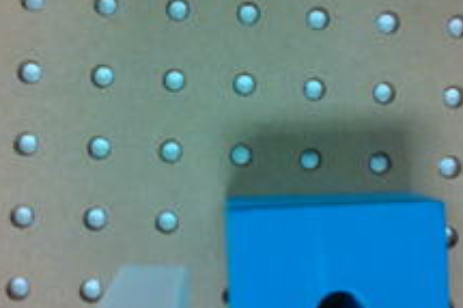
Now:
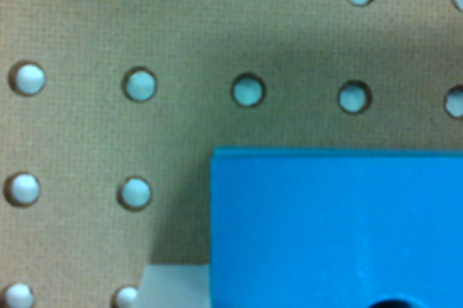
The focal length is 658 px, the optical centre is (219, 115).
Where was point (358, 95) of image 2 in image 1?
[313, 157]
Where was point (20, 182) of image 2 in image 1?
[93, 213]
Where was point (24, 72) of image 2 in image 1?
[97, 142]
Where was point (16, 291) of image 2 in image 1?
[90, 285]
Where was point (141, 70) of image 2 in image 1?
[171, 141]
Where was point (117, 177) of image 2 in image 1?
[155, 211]
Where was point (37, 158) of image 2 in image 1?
[105, 199]
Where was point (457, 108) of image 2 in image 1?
[378, 166]
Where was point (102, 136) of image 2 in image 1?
[146, 185]
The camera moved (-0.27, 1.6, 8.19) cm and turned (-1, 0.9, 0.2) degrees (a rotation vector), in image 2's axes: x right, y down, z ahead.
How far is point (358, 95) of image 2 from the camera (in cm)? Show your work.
Same point in image 1: (313, 157)
Lens distortion: small
Without the rotation = (313, 157) rotated by (1, -0.9, -0.2) degrees = (303, 145)
Parallax in x = 303 − 358 = -55 px
Pixels from centre = 303 − 219 = 84 px
Depth = (focal length × move right − pixels from centre × move ahead) / parallax = (658 × (-0.27) − 84 × 8.19) / (-55) = (-177.66 − 687.96) / (-55) = -865.62 / (-55) = 15.7 cm
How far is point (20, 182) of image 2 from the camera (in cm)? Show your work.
Same point in image 1: (93, 213)
Lens distortion: small
Without the rotation = (93, 213) rotated by (1, -0.9, -0.2) degrees = (83, 202)
Parallax in x = 83 − 20 = 63 px
Pixels from centre = 83 − 219 = -136 px
Depth = (focal length × move right − pixels from centre × move ahead) / parallax = (658 × (-0.27) − (-136) × 8.19) / 63 = (-177.66 − (-1113.84)) / 63 = 936.18 / 63 = 14.9 cm
